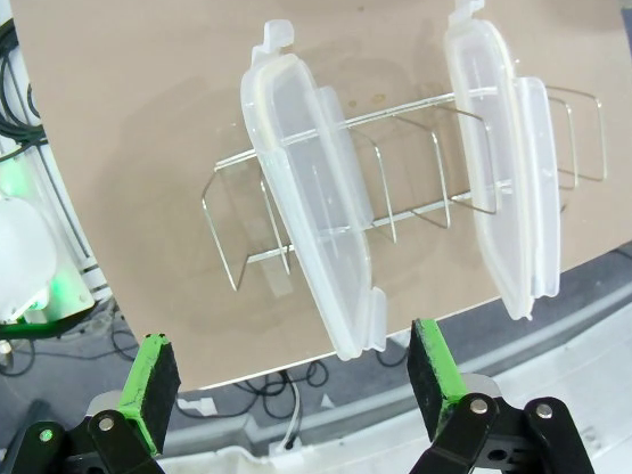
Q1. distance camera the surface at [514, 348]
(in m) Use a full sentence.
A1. The camera is separated from the surface at [514, 348] by 1.504 meters.

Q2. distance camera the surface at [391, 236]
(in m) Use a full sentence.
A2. The camera is separated from the surface at [391, 236] by 0.366 meters.

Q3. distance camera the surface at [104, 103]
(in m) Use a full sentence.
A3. The camera is separated from the surface at [104, 103] by 0.304 meters.

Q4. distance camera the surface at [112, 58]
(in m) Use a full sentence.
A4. The camera is separated from the surface at [112, 58] by 0.294 meters.

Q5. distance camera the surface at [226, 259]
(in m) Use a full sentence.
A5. The camera is separated from the surface at [226, 259] by 0.356 meters.

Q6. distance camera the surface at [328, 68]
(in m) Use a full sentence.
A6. The camera is separated from the surface at [328, 68] by 0.317 meters.

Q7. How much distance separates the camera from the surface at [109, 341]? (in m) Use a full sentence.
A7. The camera sees the surface at [109, 341] at a depth of 1.331 meters.

